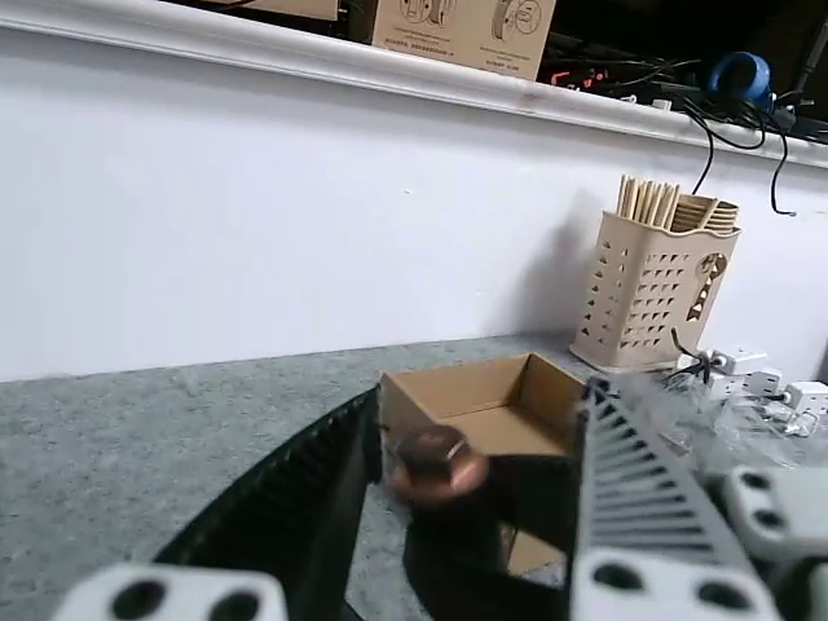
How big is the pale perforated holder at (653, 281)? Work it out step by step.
Actual span ≈ 13.6 cm
Opposite edges: (635, 369), (669, 232)
Apparent span = √((669 - 635)² + (369 - 232)²) = 141 px
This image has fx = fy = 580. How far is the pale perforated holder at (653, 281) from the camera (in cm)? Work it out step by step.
Distance = focal length · actual span / apparent span = 580 · 13.6 / 141 = 55.9 cm
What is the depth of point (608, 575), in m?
0.08
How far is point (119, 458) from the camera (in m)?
0.35
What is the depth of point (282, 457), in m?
0.10
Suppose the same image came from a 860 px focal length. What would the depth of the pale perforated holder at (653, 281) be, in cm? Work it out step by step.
Distance = focal length · actual span / apparent span = 860 · 13.6 / 141 = 83.0 cm
